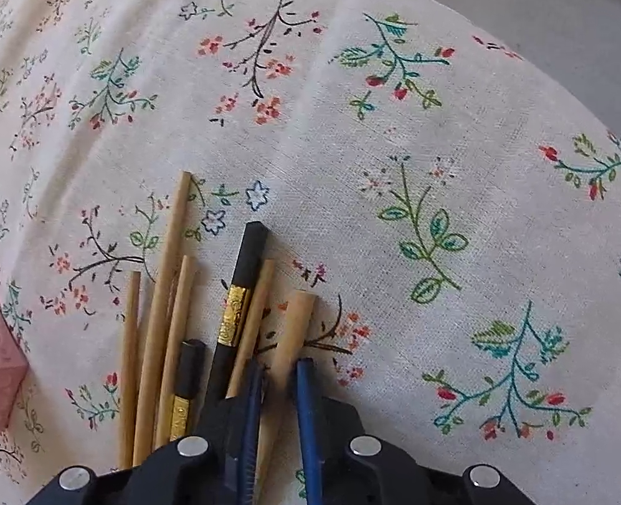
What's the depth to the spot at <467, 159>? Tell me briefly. The depth is 111 millimeters.
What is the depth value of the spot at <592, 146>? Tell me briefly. Roughly 99 millimeters.
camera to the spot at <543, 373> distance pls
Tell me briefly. The spot at <543, 373> sits about 98 millimeters away.
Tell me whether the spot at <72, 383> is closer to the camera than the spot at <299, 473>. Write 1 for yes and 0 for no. 0
